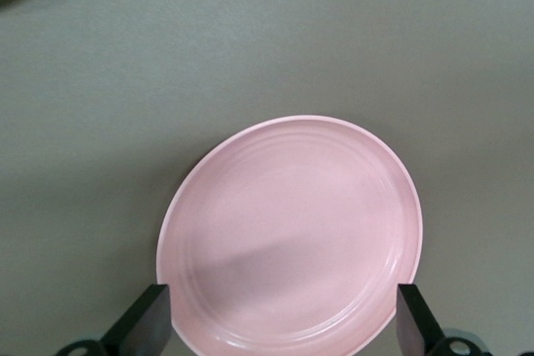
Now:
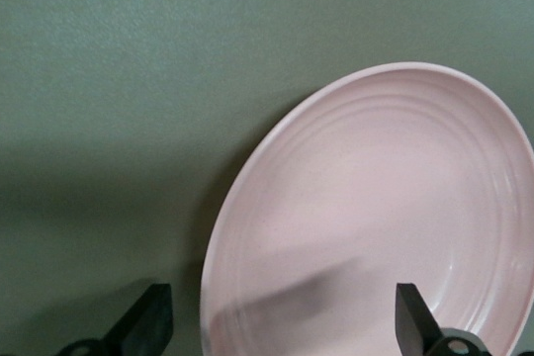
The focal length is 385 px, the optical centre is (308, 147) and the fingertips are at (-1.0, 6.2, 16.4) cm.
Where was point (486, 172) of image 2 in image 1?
[376, 180]
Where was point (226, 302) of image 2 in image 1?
[180, 270]
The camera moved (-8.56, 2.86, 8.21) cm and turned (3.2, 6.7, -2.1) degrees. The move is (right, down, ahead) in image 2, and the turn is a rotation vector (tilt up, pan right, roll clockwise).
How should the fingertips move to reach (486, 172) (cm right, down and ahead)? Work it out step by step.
In image 1: (376, 180)
Lens distortion: small
With the camera's turn undone = (376, 180) rotated by (-3.2, -6.7, 2.1) degrees = (329, 203)
Parallax in x = 329 - 486 = -157 px
Pixels from centre = 329 - 308 = 21 px
Depth = (focal length × move right - pixels from centre × move ahead) / parallax = (385 × (-8.56) - 21 × 8.21) / (-157) = (-3295.6 - 172.41) / (-157) = -3468.01 / (-157) = 22.1 cm
Right of the camera = (x - centre x) × depth / focal length = (486 - 308) × 22.1 / 385 = 10.2 cm
Down from the camera = (y - centre y) × depth / focal length = (172 - 147) × 22.1 / 385 = 1.4 cm
From the fingertips = (right, down, depth) - fingertips = (10.2, 1.4, 22.1) - (-1.0, 6.2, 16.4) = (11.2, -4.8, 5.7) cm
Between the fingers? no
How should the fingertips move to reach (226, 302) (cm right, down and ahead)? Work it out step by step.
In image 1: (180, 270)
Lens distortion: small
With the camera's turn undone = (180, 270) rotated by (-3.2, -6.7, 2.1) degrees = (119, 295)
Parallax in x = 119 - 226 = -107 px
Pixels from centre = 119 - 308 = -189 px
Depth = (focal length × move right - pixels from centre × move ahead) / parallax = (385 × (-8.56) - (-189) × 8.21) / (-107) = (-3295.6 - (-1551.69)) / (-107) = -1743.91 / (-107) = 16.3 cm
Right of the camera = (x - centre x) × depth / focal length = (226 - 308) × 16.3 / 385 = -3.5 cm
Down from the camera = (y - centre y) × depth / focal length = (302 - 147) × 16.3 / 385 = 6.6 cm
From the fingertips = (right, down, depth) - fingertips = (-3.5, 6.6, 16.3) - (-1.0, 6.2, 16.4) = (-2.5, 0.4, -0.1) cm
Between the fingers? maybe
